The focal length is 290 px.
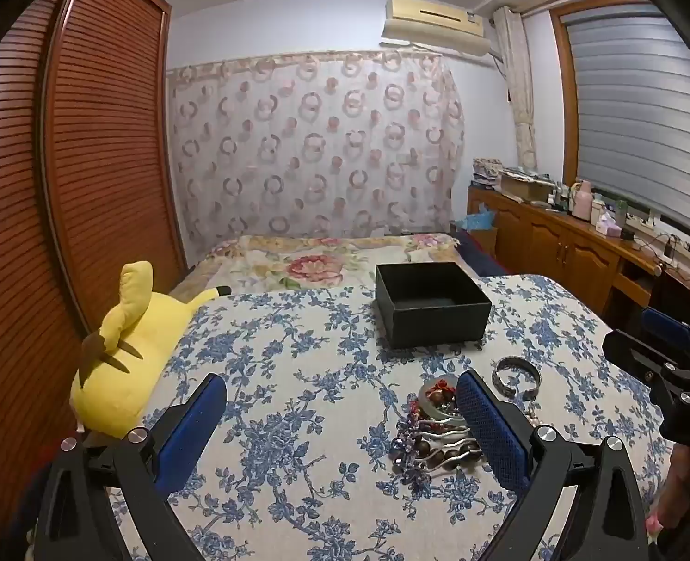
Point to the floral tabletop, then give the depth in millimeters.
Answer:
(295, 442), 219 millimeters

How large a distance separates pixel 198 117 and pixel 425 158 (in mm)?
1795

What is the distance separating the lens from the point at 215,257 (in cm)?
129.7

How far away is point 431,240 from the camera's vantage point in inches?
59.44

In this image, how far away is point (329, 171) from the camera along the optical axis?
204.6cm

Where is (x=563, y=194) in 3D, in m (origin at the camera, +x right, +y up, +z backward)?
(1.490, 0.605, -1.453)

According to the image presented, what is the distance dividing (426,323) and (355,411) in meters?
0.130

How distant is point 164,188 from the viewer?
105.4 cm

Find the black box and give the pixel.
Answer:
(429,303)

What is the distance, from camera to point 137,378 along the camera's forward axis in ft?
1.348

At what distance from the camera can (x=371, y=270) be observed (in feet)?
4.014

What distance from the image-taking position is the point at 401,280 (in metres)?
0.423

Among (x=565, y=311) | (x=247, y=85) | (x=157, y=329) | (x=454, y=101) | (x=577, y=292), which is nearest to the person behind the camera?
(x=565, y=311)

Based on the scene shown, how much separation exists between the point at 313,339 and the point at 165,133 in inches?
50.17

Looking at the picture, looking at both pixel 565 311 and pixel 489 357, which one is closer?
pixel 489 357

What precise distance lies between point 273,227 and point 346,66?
1.407 metres

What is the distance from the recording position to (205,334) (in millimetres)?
364

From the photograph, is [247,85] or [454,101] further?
[454,101]

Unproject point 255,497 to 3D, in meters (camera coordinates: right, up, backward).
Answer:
(-0.070, -0.169, -0.167)
